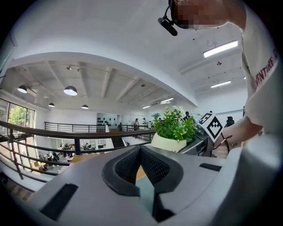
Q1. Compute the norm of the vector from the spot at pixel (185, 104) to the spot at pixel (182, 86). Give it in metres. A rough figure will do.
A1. It's about 2.82 m.

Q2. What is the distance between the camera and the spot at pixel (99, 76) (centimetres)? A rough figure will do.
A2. Close to 310 cm.

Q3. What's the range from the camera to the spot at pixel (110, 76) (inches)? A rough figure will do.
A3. The depth is 126 in.

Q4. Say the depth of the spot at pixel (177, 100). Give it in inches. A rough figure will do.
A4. It's 201 in away.

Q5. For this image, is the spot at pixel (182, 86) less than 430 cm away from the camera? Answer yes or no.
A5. yes

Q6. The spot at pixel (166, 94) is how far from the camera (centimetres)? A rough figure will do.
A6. That's 502 cm.

